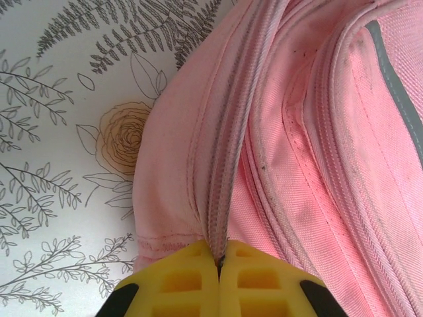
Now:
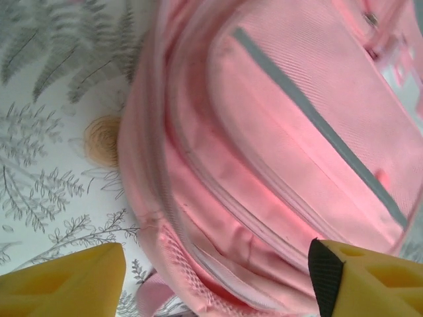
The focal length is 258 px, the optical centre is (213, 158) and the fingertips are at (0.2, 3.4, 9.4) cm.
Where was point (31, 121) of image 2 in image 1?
[26, 86]
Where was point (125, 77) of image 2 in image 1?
[174, 55]
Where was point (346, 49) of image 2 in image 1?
out of view
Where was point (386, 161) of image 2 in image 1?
out of view
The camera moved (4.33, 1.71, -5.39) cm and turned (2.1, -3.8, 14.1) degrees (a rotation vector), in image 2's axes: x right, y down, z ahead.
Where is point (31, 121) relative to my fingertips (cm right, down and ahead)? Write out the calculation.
Same point in image 1: (26, 86)
Lens distortion: small
Corrected for the turn = (26, 86) rotated by (-2.1, 3.8, -14.1) degrees = (42, 142)
Disparity in y = 142 − 121 = 21 px
Pixels from centre = 142 − 158 = -16 px
Depth = (focal length × move down − pixels from centre × move ahead) ÷ disparity = (258 × 1.71 − (-16) × (-5.39)) ÷ 21 = (441.18 − 86.24) ÷ 21 = 354.94 ÷ 21 = 16.9 cm
Right of the camera ≈ -12.1 cm
Down from the camera ≈ -2.5 cm
From the fingertips = (right, down, depth) − fingertips = (-12.1, -2.5, 16.9) − (0.2, 3.4, 9.4) = (-12.3, -5.9, 7.5) cm
Between the fingers? no
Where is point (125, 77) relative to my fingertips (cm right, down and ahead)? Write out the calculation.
Same point in image 1: (174, 55)
Lens distortion: small
Corrected for the turn = (174, 55) rotated by (-2.1, 3.8, -14.1) degrees = (169, 77)
Disparity in x = 169 − 125 = 44 px
Pixels from centre = 169 − 213 = -44 px
Depth = (focal length × move right − pixels from centre × move ahead) ÷ disparity = (258 × 4.33 − (-44) × (-5.39)) ÷ 44 = (1117.14 − 237.16) ÷ 44 = 879.98 ÷ 44 = 20.0 cm
Right of the camera = (x − centre x) × depth ÷ focal length = (125 − 213) × 20.0 ÷ 258 = -6.8 cm
Down from the camera = (y − centre y) × depth ÷ focal length = (77 − 158) × 20.0 ÷ 258 = -6.3 cm
From the fingertips = (right, down, depth) − fingertips = (-6.8, -6.3, 20.0) − (0.2, 3.4, 9.4) = (-7.0, -9.7, 10.6) cm
Between the fingers? no
